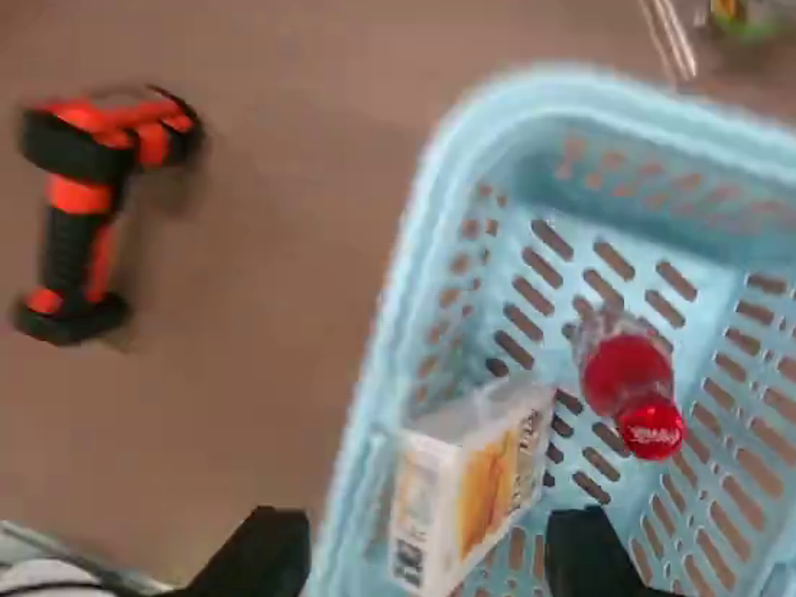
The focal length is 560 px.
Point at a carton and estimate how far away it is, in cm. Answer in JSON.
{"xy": [465, 497], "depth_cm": 30.6}
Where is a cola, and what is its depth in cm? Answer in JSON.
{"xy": [633, 393], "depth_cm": 25.4}
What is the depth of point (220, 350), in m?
0.462
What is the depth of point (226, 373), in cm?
46.6
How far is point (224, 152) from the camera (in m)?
0.424
